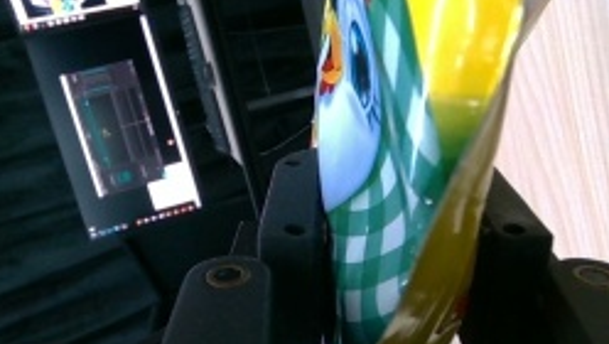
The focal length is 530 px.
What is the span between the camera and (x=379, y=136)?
0.072m

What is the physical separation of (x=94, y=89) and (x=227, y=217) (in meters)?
0.606

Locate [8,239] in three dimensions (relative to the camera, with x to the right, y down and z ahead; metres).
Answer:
(-1.111, 0.258, 2.072)

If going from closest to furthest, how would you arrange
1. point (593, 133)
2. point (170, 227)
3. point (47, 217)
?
point (593, 133) → point (170, 227) → point (47, 217)

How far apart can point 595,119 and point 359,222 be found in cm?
25.1

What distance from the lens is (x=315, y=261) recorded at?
0.266ft

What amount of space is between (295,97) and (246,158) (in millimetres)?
496

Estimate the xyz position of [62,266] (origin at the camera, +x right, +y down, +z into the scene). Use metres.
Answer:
(-0.929, 0.368, 2.104)

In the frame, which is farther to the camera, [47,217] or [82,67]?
[47,217]

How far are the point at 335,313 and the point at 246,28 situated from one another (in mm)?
1941

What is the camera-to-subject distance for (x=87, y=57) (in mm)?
1662

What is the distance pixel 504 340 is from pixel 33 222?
2260 millimetres

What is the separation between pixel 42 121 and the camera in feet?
6.675

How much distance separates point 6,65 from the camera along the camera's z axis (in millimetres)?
2000

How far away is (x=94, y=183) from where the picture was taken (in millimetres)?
1730

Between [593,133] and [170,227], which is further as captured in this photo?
[170,227]

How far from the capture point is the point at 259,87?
5.800 ft

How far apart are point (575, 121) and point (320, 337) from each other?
0.263 meters

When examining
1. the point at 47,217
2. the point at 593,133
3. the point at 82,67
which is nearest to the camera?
the point at 593,133

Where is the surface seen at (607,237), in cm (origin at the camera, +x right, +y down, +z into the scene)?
(17.3, 3.7, 28.8)

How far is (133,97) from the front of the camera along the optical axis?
169.7cm

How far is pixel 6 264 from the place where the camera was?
82.00 inches

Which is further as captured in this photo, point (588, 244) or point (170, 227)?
point (170, 227)
